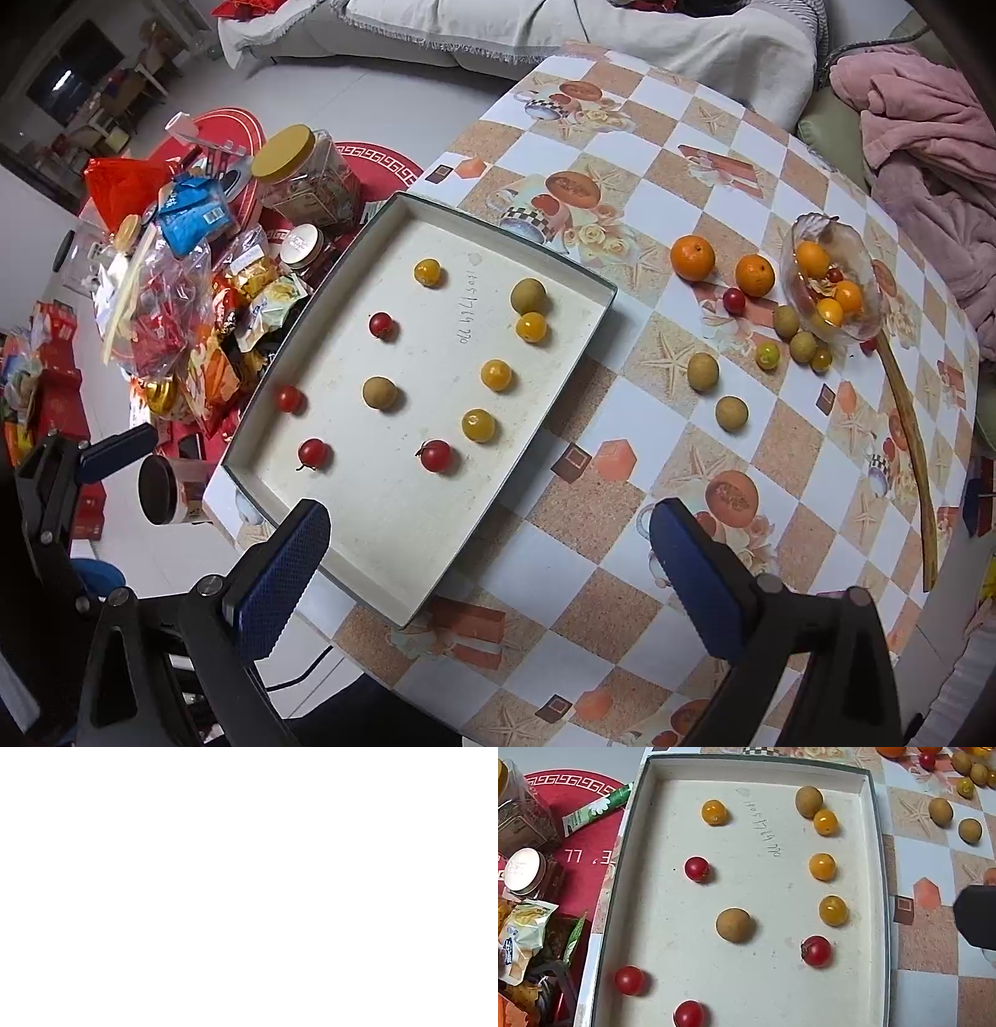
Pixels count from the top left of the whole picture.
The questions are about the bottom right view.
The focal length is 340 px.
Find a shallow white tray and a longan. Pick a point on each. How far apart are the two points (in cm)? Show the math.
Shallow white tray: pixel (764, 768), depth ~ 28.8 cm
Longan: pixel (735, 925), depth ~ 24.9 cm
Gap in the image plane ~ 15.2 cm
Depth gap = 28.8 - 24.9 = 3.9 cm
Distance = sqrt(gap in the image plane**2 + depth gap**2) = sqrt(15.2**2 + 3.9**2) = 15.7 cm
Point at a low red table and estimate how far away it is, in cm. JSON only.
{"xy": [578, 845], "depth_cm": 53.9}
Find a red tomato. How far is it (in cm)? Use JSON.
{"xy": [689, 1016], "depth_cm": 23.8}
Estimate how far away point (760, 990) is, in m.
0.256
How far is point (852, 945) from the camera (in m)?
0.259
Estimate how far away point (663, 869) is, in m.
0.289
